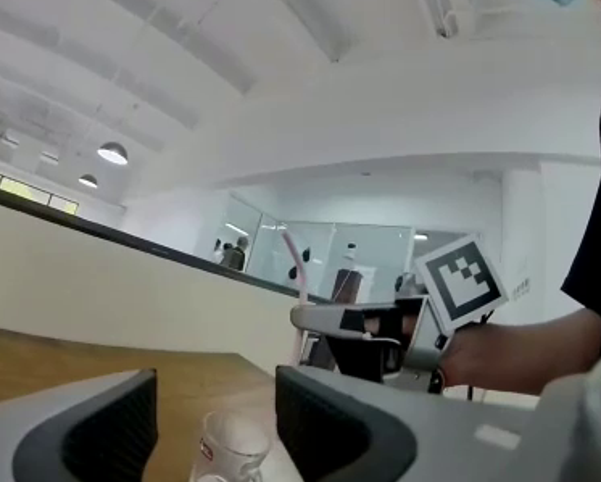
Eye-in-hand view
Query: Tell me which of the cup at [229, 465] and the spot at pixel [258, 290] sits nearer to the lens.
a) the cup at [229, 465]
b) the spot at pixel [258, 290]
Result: a
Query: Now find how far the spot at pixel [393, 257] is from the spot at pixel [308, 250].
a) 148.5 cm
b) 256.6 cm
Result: a
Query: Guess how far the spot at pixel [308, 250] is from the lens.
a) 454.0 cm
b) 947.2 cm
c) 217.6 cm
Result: a
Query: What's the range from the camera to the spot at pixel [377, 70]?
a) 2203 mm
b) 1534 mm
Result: a
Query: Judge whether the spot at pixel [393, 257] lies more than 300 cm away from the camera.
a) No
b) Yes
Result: b
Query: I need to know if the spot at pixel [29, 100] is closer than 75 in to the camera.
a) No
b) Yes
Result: a
